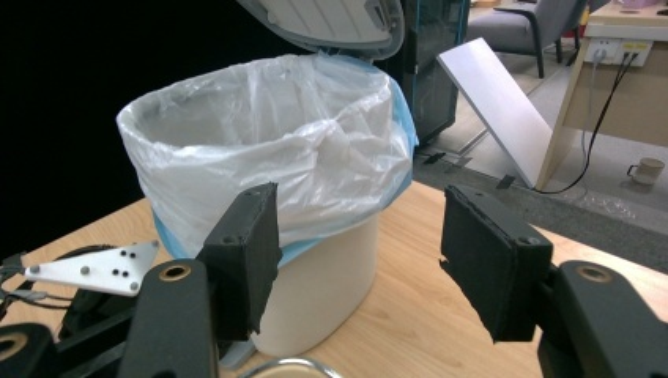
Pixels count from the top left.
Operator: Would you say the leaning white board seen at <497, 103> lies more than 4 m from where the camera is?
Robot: no
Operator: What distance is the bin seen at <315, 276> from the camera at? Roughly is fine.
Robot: 0.29 m
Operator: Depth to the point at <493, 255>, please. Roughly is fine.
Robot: 0.07 m
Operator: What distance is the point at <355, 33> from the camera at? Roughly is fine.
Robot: 0.30 m
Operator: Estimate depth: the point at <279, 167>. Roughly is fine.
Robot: 0.20 m
